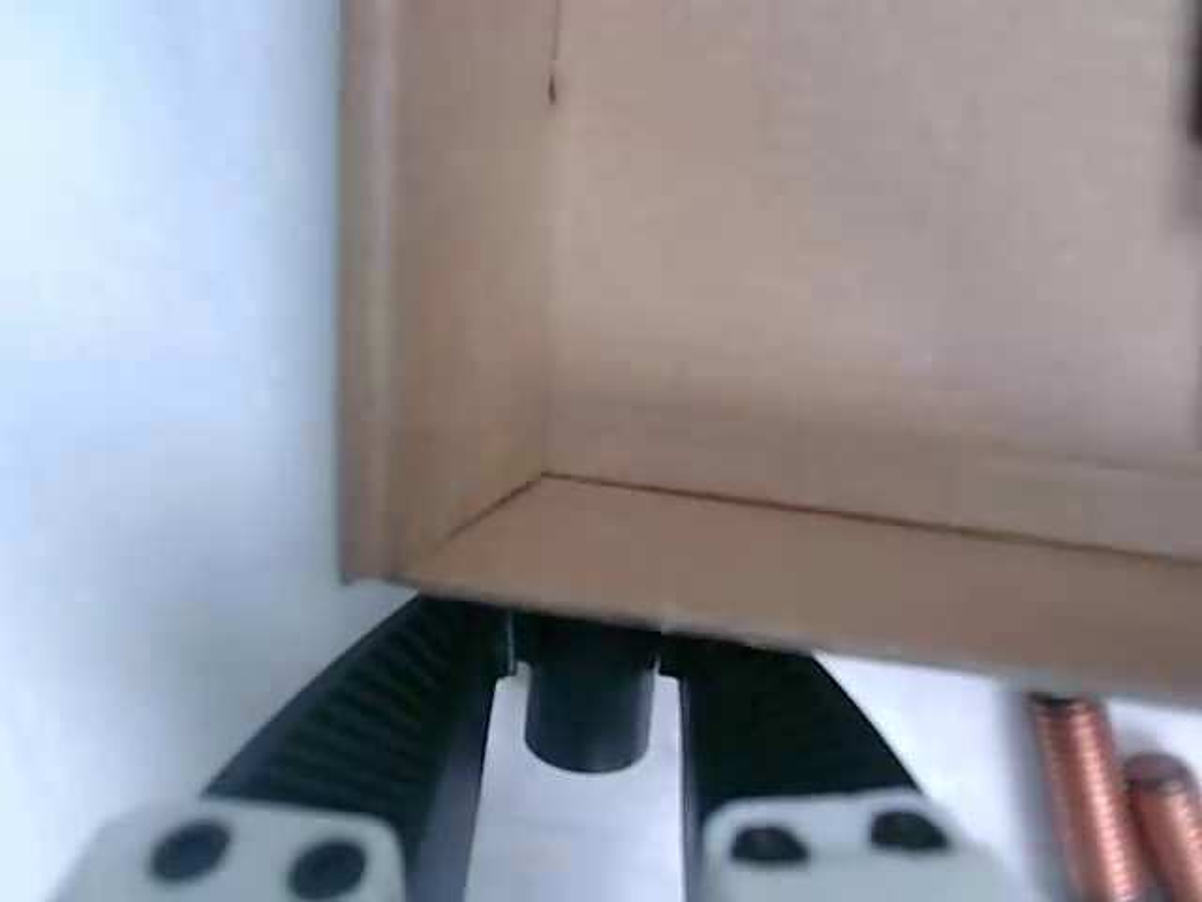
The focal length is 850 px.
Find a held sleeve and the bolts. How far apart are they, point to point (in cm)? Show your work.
Held sleeve: at (586, 711), depth ≈ 11.5 cm
Bolts: at (1099, 792), depth ≈ 11.3 cm
Gap across the image ≈ 6.8 cm
Depth gap = 11.5 − 11.3 = 0.2 cm
Straight-line distance = √(gap across the image² + depth gap²) = √(6.8² + 0.2²) = 6.8 cm
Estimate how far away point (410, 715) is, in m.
0.10
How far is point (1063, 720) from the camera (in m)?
0.11
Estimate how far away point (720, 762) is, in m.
0.09
